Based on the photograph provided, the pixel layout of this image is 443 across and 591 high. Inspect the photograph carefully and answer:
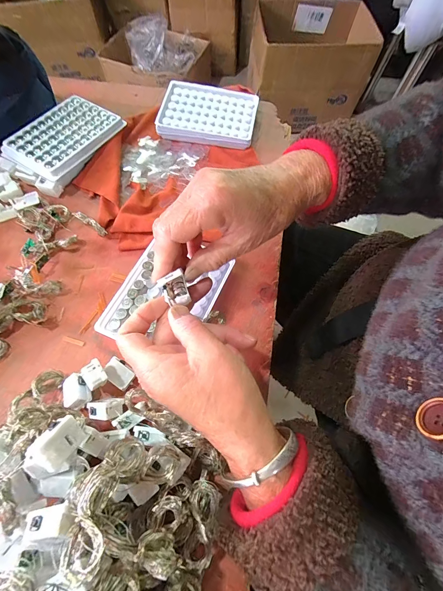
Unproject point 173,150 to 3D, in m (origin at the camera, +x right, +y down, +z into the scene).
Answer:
(-0.065, -0.198, 0.395)

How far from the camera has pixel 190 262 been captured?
0.222m

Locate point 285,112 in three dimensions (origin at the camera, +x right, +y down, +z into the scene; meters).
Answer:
(0.238, -0.687, 1.091)

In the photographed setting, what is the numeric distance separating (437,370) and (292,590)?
0.148 m

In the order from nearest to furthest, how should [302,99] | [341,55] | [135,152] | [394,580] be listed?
[394,580] < [135,152] < [341,55] < [302,99]

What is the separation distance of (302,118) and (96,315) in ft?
3.816

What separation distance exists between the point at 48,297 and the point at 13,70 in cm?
30.2

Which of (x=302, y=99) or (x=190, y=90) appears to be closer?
(x=190, y=90)

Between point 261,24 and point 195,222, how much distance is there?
1130 millimetres

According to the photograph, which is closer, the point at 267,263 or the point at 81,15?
the point at 267,263

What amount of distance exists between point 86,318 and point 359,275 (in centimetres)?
31.1

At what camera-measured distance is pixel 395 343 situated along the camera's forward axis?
194mm

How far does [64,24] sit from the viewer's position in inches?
46.98

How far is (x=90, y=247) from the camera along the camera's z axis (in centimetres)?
32.4

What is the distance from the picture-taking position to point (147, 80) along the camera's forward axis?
1154 millimetres

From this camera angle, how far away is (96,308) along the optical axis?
29.2cm

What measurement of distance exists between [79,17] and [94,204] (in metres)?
1.371

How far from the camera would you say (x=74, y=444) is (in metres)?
0.183

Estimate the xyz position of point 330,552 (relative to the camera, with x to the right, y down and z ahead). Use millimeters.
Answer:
(60, 143, 164)

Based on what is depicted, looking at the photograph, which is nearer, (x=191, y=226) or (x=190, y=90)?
(x=191, y=226)

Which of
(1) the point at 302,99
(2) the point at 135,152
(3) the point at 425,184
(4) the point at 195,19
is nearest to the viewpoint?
(3) the point at 425,184

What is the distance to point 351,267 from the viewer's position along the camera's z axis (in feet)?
1.262

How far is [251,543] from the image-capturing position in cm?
16.5
